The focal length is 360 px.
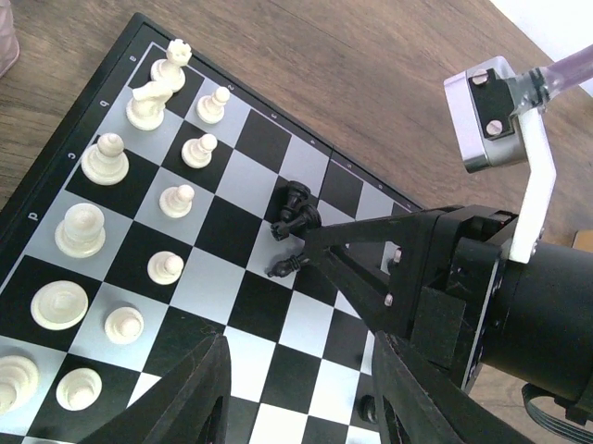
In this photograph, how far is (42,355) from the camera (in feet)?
0.478

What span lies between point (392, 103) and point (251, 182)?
0.183 metres

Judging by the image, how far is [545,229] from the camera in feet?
1.464

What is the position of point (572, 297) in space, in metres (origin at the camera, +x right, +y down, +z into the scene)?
(0.093, 0.025, 0.123)

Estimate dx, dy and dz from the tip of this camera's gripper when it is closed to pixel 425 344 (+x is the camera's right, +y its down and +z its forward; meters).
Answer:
(0.045, 0.009, 0.037)

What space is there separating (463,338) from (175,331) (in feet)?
0.420

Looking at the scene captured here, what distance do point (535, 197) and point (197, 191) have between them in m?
0.154

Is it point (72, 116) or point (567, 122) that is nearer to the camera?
point (72, 116)

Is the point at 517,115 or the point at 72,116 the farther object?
the point at 72,116

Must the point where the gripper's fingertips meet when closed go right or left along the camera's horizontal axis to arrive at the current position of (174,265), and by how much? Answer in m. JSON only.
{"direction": "left", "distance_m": 0.057}

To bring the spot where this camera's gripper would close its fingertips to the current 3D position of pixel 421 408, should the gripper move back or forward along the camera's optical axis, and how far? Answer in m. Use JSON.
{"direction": "back", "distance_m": 0.034}

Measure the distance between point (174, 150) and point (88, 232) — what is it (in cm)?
7.6

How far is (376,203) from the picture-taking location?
0.269 m

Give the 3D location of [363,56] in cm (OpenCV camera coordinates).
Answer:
(5.6, -15.0, 32.1)

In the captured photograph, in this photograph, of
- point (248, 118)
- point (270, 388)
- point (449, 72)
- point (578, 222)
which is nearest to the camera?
point (270, 388)

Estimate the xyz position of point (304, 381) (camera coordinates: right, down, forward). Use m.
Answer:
(0.002, 0.090, 0.208)

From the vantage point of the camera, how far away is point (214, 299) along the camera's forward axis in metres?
0.189

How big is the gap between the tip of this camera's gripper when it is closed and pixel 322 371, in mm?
132

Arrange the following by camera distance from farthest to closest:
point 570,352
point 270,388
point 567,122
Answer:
1. point 567,122
2. point 270,388
3. point 570,352

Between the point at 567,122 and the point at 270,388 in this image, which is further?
the point at 567,122

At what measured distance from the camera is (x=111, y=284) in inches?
6.46

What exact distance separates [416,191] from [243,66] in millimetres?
180

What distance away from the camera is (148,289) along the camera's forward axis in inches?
6.78

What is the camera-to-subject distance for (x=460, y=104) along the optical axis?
5.40 inches

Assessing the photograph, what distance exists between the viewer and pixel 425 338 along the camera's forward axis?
0.132 metres

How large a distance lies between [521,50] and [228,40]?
475 mm

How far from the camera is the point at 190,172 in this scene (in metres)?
0.195
